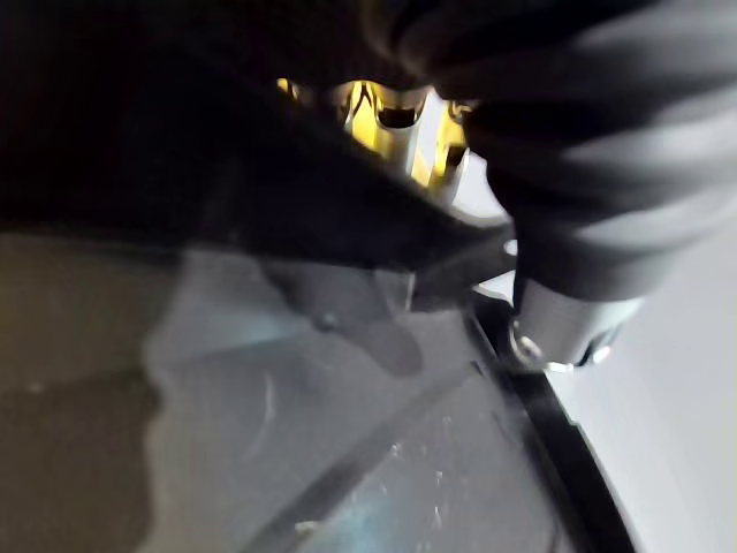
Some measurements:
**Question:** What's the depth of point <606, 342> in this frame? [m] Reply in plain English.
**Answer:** 0.117 metres, roughly.

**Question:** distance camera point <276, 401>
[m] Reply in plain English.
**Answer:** It's 0.065 metres away.

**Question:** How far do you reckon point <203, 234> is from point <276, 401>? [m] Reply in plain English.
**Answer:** About 0.038 metres.

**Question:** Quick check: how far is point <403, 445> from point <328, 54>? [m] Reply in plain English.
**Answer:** Approximately 0.086 metres.

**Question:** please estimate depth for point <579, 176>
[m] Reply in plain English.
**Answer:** Somewhere near 0.052 metres.

